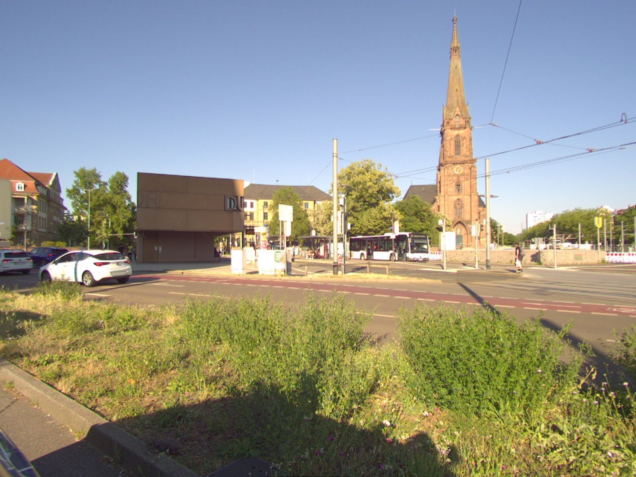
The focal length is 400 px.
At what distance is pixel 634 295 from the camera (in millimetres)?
13262

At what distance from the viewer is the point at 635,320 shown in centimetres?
837

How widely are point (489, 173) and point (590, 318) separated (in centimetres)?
1933

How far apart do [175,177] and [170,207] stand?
8.69 feet

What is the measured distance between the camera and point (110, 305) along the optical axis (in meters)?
11.0

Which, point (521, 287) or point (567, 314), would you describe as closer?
point (567, 314)

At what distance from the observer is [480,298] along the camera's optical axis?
12.0 m

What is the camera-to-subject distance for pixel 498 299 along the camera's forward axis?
464 inches

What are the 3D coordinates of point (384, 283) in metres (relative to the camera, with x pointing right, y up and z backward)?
(2.77, -1.83, -16.68)

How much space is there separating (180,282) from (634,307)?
15847mm

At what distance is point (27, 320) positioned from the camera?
25.2 ft

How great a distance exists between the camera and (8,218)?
10845mm

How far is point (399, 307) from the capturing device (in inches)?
405

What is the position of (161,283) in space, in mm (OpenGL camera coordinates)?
(-6885, -1918, -17292)

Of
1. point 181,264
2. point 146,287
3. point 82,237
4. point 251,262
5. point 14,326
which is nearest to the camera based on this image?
point 14,326

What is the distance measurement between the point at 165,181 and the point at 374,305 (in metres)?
28.1

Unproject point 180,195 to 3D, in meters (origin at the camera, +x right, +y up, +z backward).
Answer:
(-11.96, 3.67, -34.15)

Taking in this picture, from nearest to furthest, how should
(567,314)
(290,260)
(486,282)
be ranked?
1. (567,314)
2. (486,282)
3. (290,260)

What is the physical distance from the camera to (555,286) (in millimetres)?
16398

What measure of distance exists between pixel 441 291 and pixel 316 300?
4847mm

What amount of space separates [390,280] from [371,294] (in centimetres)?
504

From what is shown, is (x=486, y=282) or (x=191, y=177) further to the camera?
(x=191, y=177)

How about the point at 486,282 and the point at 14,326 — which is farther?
the point at 486,282
